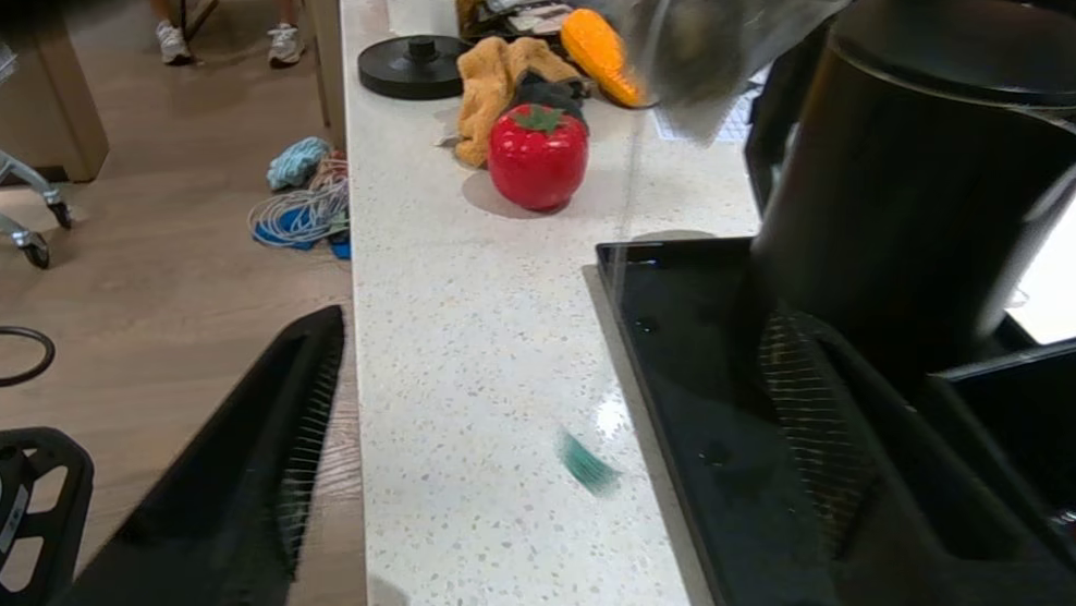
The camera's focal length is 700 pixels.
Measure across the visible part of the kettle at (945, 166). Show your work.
Actual size ≈ 12.4 cm
Endpoints: (817, 74), (1045, 238)
Size in the image = √((1045 − 817)² + (238 − 74)²) = 281 px
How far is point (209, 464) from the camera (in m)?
0.086
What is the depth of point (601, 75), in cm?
69.7
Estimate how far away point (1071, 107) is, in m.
0.257
